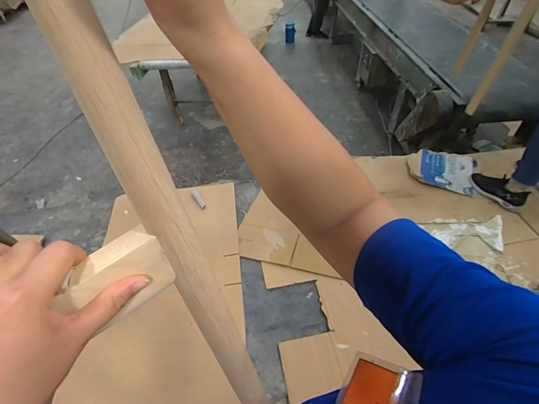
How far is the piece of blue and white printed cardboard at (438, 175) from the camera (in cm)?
141.2
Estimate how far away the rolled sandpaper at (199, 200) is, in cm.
135.9
